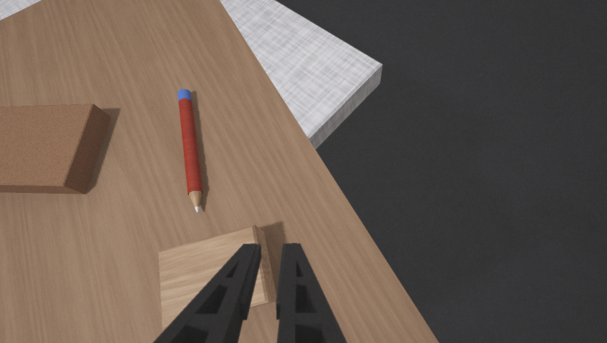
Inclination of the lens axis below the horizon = 67 degrees
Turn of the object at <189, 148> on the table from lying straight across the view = 76 degrees
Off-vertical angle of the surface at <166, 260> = 90 degrees
